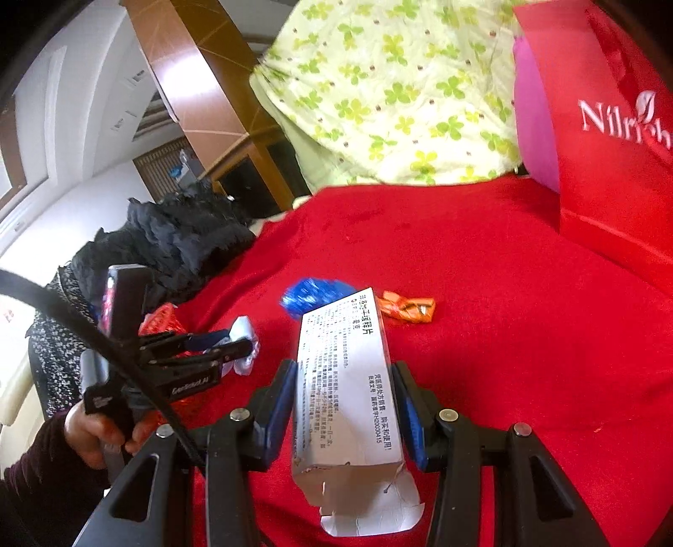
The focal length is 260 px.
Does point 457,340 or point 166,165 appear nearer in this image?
point 457,340

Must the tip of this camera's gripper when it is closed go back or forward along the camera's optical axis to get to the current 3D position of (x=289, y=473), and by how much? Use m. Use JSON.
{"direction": "forward", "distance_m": 0.085}

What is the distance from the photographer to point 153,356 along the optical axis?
0.655 ft

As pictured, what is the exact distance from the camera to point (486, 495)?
12.0 cm

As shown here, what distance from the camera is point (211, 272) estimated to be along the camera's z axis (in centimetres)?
70.6

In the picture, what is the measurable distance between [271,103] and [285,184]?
1.339 ft

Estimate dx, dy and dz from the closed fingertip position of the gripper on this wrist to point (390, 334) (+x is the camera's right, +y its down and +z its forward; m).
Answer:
(0.057, 0.008, 0.168)

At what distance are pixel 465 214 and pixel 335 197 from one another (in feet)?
1.243

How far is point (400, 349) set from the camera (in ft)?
0.901

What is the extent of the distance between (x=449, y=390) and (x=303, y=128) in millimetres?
998

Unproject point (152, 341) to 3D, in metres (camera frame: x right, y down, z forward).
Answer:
(-0.192, 0.046, 0.211)

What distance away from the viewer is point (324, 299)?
0.312 meters

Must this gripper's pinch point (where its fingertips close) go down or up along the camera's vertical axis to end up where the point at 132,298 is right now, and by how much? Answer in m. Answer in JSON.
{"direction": "up", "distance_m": 0.035}

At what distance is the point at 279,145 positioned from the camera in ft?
3.256

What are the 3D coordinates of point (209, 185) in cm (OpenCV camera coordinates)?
(-60.8, -51.3, 100.6)

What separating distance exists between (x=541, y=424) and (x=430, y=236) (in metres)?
0.362

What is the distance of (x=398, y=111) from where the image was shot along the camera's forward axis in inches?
28.73

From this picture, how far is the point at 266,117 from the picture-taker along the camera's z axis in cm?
93.9

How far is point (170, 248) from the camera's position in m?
0.669

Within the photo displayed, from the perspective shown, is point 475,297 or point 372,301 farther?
point 475,297

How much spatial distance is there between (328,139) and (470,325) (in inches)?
33.23

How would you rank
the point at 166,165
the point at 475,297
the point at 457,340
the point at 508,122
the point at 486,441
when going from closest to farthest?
the point at 486,441 < the point at 457,340 < the point at 475,297 < the point at 508,122 < the point at 166,165

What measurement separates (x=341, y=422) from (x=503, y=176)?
0.813m

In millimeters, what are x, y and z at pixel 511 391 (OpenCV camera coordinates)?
(144, 80, 174)

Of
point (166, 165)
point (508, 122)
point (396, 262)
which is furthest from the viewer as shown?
point (166, 165)

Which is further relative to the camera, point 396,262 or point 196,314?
point 196,314

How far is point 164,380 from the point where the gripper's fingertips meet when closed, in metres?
0.131
